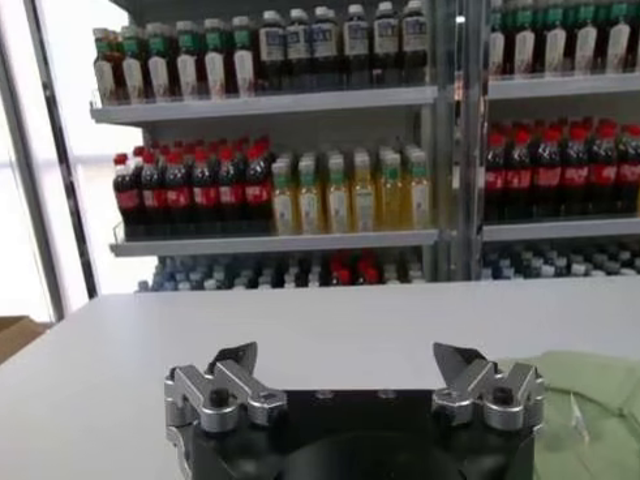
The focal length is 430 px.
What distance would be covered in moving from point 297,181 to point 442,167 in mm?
384

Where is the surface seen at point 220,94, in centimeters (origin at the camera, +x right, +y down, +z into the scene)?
(-25.4, -37.1, 109.4)

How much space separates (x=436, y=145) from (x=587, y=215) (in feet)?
1.446

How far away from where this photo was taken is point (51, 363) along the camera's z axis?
465mm

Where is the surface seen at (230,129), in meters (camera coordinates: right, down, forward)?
(-0.294, -0.360, 1.400)

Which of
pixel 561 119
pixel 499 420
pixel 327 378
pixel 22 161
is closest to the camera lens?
pixel 499 420

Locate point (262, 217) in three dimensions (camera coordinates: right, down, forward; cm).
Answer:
(-15.6, -6.2, 116.4)

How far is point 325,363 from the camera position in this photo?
44.6 cm

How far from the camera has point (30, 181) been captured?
5.900 feet

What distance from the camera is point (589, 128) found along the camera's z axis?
1.139 meters

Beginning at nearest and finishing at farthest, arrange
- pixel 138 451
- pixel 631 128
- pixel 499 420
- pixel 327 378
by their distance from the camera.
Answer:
pixel 499 420 → pixel 138 451 → pixel 327 378 → pixel 631 128

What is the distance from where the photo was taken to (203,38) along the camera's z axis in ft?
3.535

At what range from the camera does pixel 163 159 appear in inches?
45.11

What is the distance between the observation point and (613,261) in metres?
1.238

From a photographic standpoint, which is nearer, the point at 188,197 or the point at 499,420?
the point at 499,420

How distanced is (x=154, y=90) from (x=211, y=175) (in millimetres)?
259

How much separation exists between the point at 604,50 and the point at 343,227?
2.553 ft

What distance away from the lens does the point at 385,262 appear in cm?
131.3

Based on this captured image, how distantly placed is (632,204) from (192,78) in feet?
3.915

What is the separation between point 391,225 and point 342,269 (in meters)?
0.190

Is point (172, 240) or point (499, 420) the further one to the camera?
point (172, 240)

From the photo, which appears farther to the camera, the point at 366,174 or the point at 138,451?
the point at 366,174

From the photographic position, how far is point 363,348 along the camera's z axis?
0.466 metres
